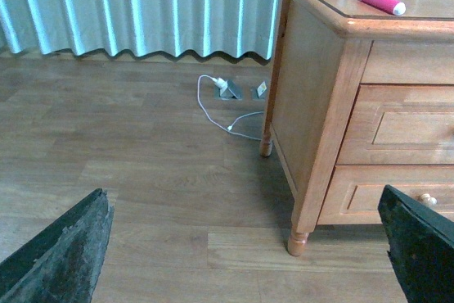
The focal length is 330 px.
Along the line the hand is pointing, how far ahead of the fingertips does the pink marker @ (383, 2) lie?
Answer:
15.2 in
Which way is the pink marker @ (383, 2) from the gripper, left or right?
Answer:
Right
